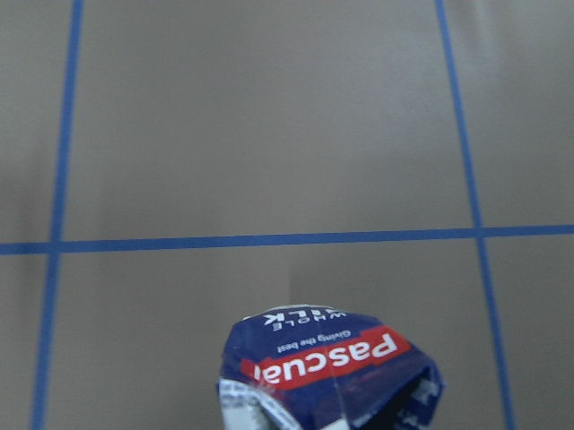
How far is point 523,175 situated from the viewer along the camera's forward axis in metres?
0.46

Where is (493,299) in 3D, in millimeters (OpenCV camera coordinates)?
(205, 82, 414)

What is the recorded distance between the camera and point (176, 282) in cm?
36.2

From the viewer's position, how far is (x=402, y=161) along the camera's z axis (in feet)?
1.42

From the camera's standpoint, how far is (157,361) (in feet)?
1.13

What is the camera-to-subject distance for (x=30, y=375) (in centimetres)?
32.5

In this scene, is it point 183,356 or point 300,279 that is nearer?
point 183,356

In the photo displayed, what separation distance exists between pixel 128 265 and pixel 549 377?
0.41m

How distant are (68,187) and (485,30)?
0.49 metres

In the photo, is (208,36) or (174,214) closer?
(174,214)

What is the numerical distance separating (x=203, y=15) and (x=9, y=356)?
14.14 inches

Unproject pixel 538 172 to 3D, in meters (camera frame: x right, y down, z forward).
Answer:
(0.278, -0.050, 0.461)

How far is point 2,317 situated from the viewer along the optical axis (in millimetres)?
331

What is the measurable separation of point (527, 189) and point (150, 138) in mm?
396

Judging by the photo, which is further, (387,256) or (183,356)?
(387,256)

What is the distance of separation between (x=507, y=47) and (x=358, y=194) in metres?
0.28

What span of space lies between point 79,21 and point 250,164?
21.7 cm

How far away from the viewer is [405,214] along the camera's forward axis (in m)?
0.42

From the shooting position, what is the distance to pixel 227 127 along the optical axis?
15.93 inches

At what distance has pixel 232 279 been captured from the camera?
371mm

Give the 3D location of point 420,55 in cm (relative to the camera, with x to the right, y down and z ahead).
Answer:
(14.9, -18.3, 46.9)
